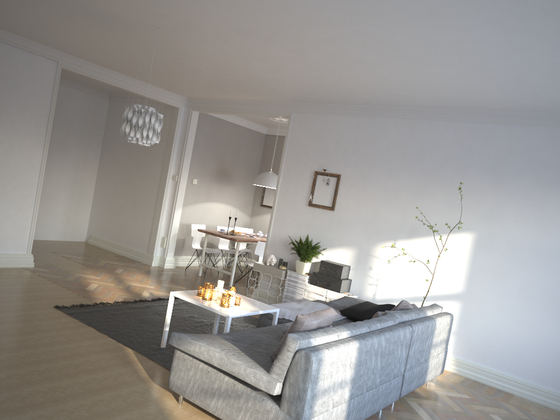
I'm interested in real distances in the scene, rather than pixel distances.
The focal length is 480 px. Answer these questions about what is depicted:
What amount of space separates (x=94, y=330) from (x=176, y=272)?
3.36 metres

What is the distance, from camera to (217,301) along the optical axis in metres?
4.23

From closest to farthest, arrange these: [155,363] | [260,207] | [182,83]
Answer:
1. [155,363]
2. [182,83]
3. [260,207]

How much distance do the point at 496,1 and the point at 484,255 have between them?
3003 millimetres

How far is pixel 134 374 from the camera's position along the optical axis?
3.61m

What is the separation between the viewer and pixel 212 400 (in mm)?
3015

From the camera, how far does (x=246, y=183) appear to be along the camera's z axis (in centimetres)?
947

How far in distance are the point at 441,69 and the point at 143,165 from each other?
18.5 ft

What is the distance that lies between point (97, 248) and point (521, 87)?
23.5ft

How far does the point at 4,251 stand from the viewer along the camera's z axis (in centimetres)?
605

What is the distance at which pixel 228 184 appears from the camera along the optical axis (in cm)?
905

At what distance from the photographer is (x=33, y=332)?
406 cm

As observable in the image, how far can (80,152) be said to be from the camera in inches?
344

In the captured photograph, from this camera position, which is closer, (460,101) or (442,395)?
(442,395)

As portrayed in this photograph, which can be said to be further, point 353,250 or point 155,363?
point 353,250

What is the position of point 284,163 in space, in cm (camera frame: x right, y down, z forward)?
(6, -75, 670)

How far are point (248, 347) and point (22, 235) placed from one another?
4.22 meters

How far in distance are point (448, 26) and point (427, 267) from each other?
294 cm

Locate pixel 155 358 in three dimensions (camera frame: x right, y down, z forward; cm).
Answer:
(-102, 116, 398)

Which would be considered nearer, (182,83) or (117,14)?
(117,14)

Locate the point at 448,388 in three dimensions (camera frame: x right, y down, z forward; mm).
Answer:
(1607, 1622, 4618)

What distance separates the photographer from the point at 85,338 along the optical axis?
13.6 ft

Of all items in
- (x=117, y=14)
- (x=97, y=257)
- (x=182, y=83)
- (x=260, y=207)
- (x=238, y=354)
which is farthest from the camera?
(x=260, y=207)
